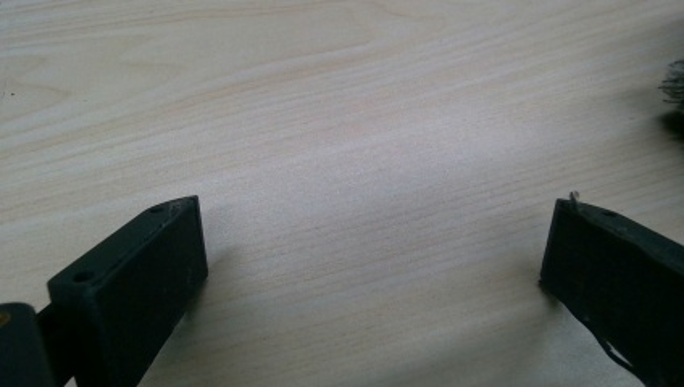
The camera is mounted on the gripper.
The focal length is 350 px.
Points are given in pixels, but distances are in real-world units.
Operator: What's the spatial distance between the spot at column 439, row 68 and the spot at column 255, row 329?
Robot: Around 109 mm.
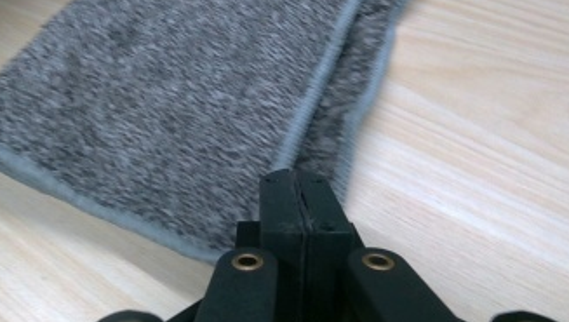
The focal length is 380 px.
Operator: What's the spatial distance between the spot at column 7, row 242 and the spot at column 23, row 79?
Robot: Around 67 mm.
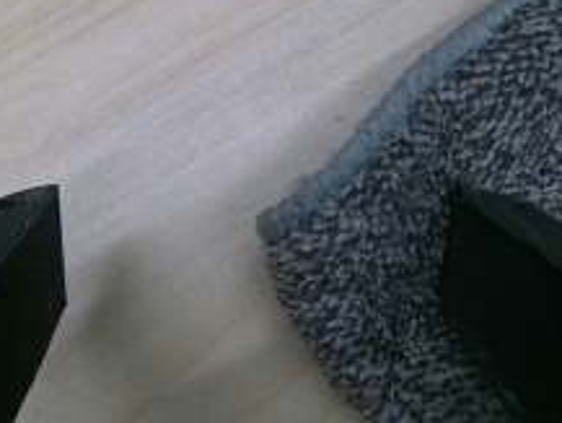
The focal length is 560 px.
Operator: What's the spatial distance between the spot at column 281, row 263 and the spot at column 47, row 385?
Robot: Around 52 mm.
